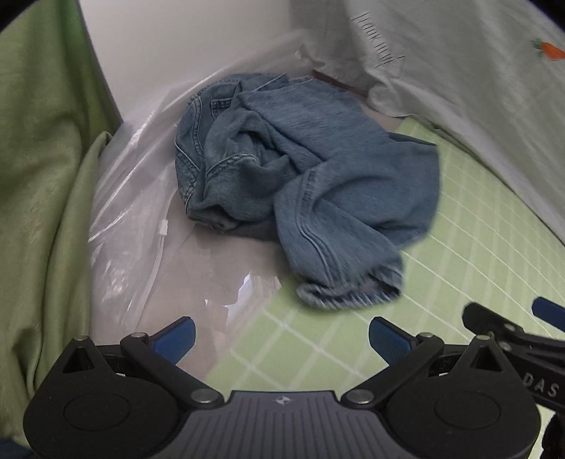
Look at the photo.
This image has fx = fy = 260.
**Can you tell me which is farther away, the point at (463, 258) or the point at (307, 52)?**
the point at (307, 52)

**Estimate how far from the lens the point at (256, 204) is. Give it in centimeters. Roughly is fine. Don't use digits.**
twenty-four centimetres

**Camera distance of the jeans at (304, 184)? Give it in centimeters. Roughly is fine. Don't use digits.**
twenty-three centimetres

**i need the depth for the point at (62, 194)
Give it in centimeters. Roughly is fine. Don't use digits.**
twenty-two centimetres

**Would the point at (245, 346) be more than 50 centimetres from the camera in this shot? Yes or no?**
no

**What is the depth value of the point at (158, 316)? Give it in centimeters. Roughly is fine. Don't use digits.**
twenty-two centimetres

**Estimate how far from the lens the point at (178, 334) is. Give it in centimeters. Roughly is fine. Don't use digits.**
eleven centimetres

